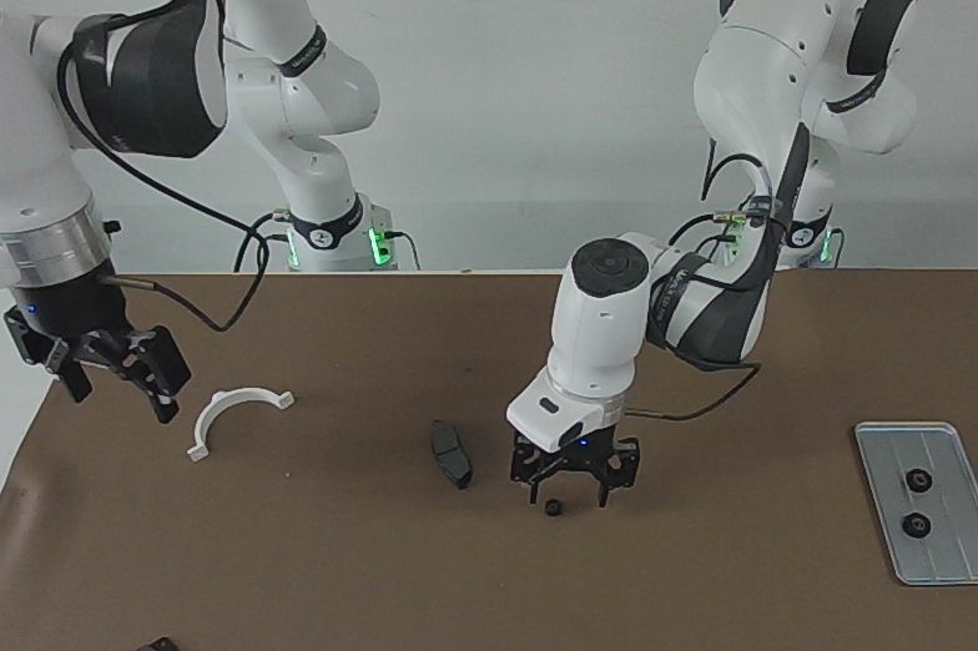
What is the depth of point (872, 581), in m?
0.939
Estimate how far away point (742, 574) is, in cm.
94.0
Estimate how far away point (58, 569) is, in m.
0.925
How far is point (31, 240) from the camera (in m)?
0.544
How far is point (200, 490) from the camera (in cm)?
99.5
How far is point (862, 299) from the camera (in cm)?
121.3
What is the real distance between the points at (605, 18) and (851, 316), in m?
0.827
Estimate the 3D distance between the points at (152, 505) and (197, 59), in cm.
61.8
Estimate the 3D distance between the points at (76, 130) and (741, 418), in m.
0.824
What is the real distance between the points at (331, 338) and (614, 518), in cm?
51.4
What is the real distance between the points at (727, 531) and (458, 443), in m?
0.375
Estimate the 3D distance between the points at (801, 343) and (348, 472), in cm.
68.9
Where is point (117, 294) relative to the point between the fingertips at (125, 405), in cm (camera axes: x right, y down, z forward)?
4.7, -8.9, -9.2
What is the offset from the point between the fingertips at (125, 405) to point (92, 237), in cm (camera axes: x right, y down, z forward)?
5.5, -12.6, -13.7
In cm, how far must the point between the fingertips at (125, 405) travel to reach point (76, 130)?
25.6
